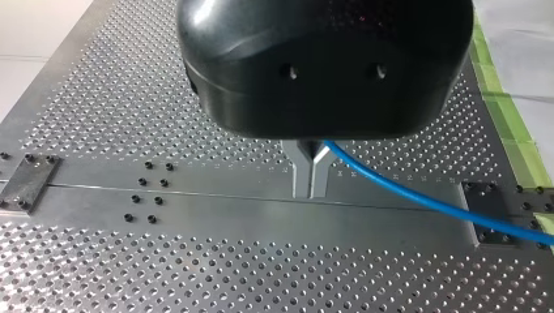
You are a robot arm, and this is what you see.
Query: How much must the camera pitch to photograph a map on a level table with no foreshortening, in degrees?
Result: about 42 deg
